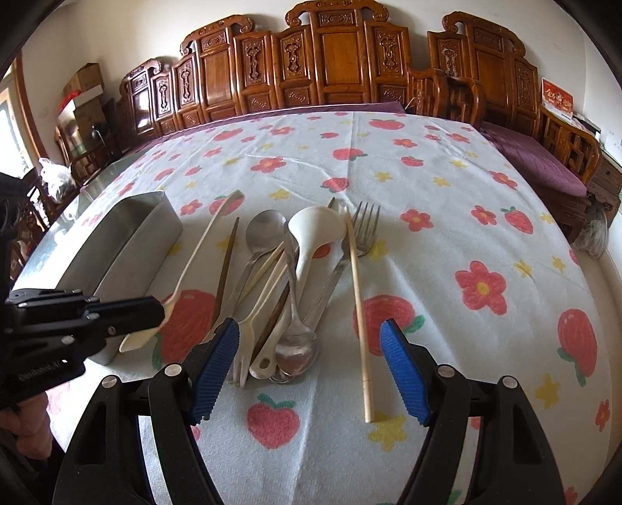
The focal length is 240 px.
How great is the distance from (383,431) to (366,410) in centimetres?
1.9

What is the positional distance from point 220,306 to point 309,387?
101mm

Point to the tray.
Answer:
(117,249)

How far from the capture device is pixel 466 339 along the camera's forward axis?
0.144 meters

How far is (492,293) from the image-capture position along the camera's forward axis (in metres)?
0.163

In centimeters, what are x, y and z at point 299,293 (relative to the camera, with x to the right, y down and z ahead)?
(-0.8, 2.4, 18.9)

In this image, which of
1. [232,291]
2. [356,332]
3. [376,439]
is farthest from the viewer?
[232,291]

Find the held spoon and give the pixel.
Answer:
(170, 307)

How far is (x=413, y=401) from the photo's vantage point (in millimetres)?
68

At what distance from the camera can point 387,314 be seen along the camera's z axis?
16.9cm

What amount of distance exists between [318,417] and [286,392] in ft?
0.091

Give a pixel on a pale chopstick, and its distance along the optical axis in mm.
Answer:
(360, 307), 171 mm

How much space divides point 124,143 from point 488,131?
238.1 cm

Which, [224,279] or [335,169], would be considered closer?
[224,279]

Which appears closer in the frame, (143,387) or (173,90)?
(143,387)

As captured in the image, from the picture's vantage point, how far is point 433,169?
0.980ft

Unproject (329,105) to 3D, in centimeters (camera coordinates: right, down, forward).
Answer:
(9.8, -77.7, 99.8)

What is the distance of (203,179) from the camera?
0.360m

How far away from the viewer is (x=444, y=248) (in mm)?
202

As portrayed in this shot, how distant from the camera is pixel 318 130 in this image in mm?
438
